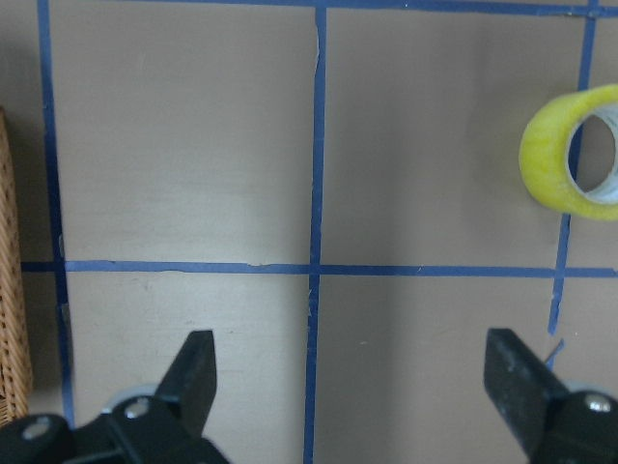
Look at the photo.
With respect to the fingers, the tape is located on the right.
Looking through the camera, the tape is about 0.38m away.
